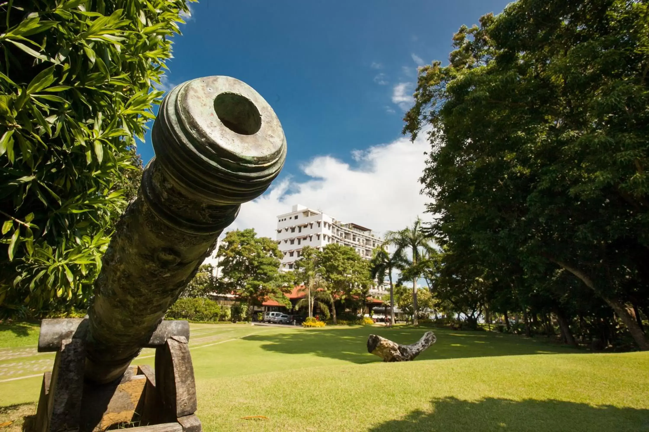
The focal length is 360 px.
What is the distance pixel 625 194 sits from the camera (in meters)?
10.1

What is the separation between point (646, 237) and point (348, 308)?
32.1m

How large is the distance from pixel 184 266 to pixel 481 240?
12710 mm

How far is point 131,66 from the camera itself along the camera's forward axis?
283 cm

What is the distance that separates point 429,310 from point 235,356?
43.2 metres

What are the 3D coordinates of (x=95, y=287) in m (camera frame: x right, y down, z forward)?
(-1.35, 0.42, 2.10)

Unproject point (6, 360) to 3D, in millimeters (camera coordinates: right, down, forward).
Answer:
(-8231, 3744, 9219)

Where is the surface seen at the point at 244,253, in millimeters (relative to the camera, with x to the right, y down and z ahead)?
(-7301, 3410, 32344)

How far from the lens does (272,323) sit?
1430 inches

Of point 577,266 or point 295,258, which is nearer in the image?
point 577,266

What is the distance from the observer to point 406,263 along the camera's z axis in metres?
34.9

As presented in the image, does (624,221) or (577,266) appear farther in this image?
(577,266)

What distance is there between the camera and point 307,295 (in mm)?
35875

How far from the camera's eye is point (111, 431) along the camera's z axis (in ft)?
7.31

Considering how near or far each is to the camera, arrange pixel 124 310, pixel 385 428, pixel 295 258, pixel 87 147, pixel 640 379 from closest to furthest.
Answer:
pixel 124 310 → pixel 87 147 → pixel 385 428 → pixel 640 379 → pixel 295 258

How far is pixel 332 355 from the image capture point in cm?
1166

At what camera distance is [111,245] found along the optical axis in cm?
179

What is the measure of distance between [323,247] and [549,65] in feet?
97.7

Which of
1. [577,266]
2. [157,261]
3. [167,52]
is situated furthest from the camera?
[577,266]

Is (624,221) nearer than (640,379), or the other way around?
(640,379)

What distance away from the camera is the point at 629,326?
12.4 meters

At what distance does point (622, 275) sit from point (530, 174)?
471 centimetres

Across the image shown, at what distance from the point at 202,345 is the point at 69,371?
38.9ft
